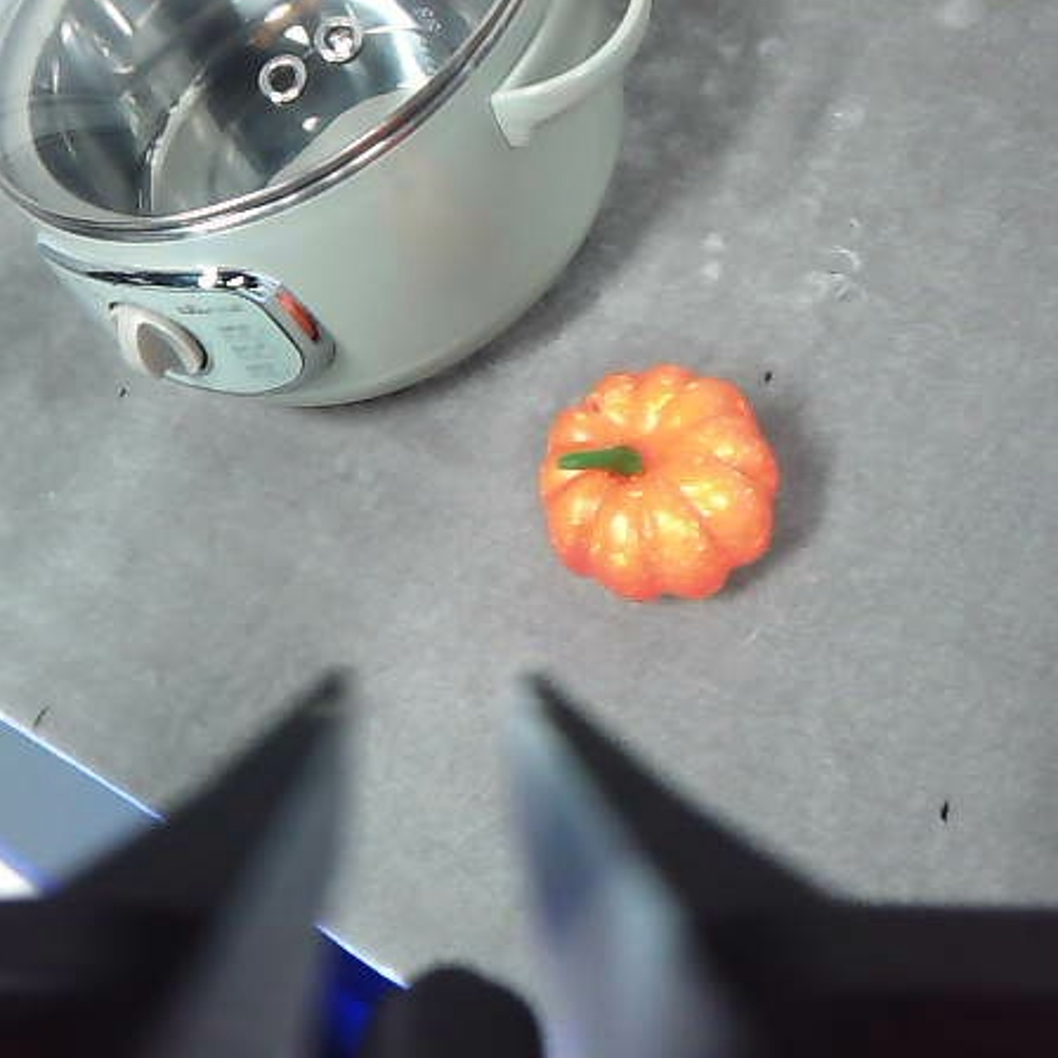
Question: When the orange pumpkin is pulled away from the lid, which side of the orange pumpkin goes last, left or right?
Answer: Left

Question: An arrow drawn on the photo from the orange pumpkin to the lid points which way horizontally, left or right?
Answer: Left

